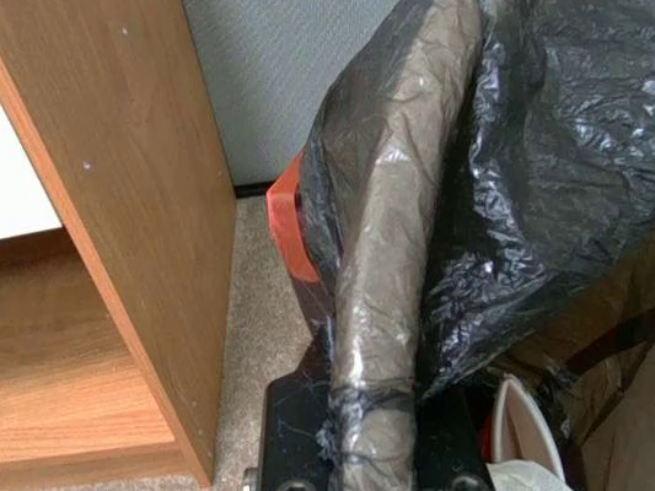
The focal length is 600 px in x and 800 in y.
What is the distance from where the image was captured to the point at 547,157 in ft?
0.420

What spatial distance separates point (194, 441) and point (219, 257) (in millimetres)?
187

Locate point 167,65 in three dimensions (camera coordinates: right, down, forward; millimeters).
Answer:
(-150, -125, 566)

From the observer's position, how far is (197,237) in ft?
1.988

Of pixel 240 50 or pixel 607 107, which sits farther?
pixel 240 50

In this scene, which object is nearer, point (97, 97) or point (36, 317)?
point (97, 97)

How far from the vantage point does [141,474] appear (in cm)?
57.4

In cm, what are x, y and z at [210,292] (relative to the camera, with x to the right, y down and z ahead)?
(-12.4, 3.8, 63.2)

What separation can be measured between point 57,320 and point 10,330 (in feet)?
0.173

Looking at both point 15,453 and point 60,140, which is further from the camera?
point 15,453

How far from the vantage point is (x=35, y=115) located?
0.326 meters

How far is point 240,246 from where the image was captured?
0.748 metres

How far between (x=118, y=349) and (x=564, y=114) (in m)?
0.539

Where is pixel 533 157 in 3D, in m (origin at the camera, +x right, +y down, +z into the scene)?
(0.043, -0.013, 0.128)

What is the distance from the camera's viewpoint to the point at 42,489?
58.2 cm

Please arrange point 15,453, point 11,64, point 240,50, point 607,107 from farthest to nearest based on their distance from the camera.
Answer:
point 240,50 → point 15,453 → point 11,64 → point 607,107

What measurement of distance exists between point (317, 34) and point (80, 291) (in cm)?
33.2

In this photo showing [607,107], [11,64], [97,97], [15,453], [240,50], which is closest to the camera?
[607,107]

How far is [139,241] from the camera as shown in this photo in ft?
1.502

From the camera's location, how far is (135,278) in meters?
0.443

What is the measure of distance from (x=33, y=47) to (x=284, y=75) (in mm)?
386

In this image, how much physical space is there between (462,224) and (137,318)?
0.360 meters

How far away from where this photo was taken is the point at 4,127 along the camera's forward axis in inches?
12.82
